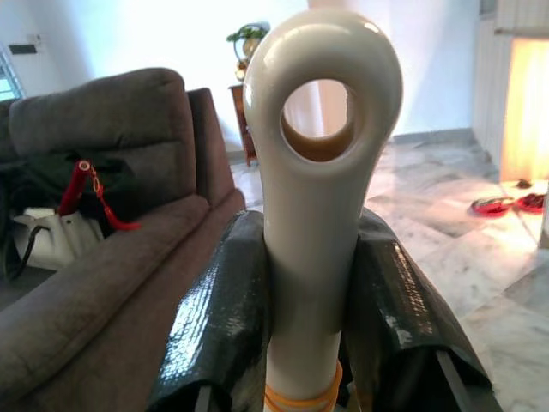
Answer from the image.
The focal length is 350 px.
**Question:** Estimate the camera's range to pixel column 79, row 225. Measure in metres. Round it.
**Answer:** 0.99 m

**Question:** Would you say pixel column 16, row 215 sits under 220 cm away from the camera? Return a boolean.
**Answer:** true

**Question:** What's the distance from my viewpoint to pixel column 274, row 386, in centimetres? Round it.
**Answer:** 9 cm

